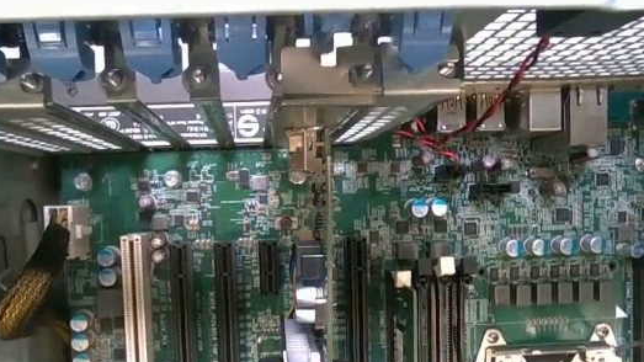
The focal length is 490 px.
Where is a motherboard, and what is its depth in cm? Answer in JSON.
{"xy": [473, 272], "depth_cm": 21.1}
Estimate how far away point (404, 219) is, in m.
0.231
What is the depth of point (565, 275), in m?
0.235
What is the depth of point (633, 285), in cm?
23.7
